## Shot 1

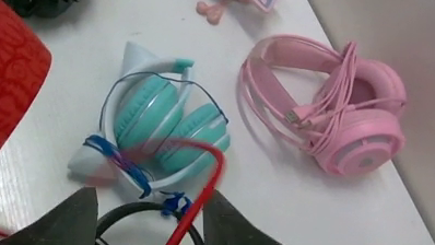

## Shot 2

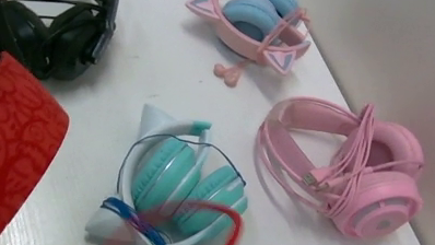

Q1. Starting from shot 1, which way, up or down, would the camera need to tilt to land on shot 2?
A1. up

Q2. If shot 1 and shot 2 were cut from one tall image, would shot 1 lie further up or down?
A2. down

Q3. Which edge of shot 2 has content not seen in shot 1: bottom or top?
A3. top

